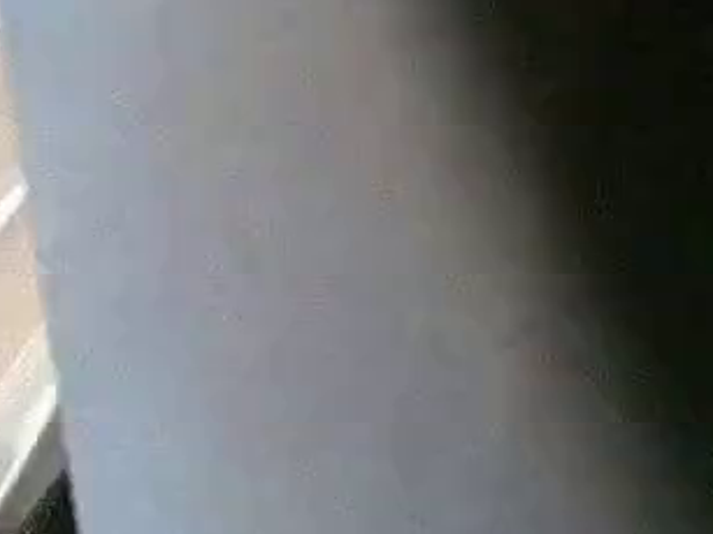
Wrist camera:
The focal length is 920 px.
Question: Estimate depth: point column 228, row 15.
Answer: 4.3 centimeters from the camera.

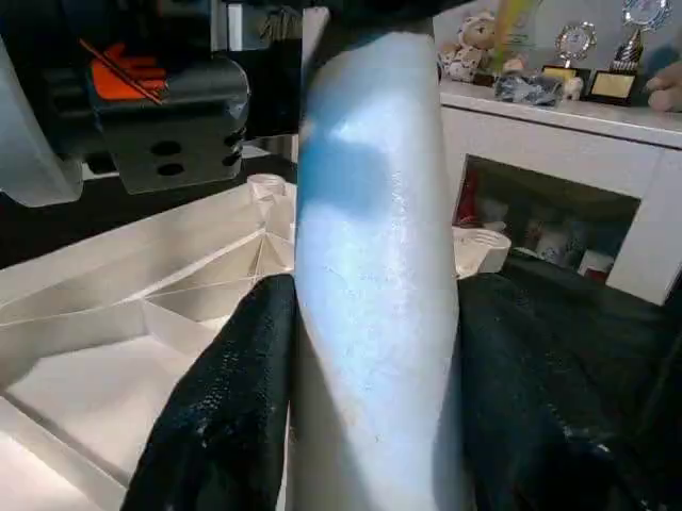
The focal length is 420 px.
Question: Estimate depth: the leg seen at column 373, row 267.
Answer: 9.3 centimeters from the camera.

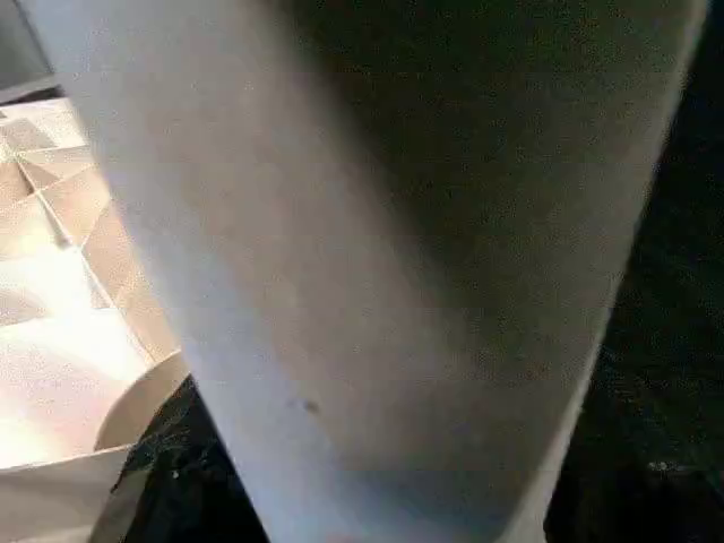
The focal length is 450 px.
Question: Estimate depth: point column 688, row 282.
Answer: 23.7 centimeters from the camera.

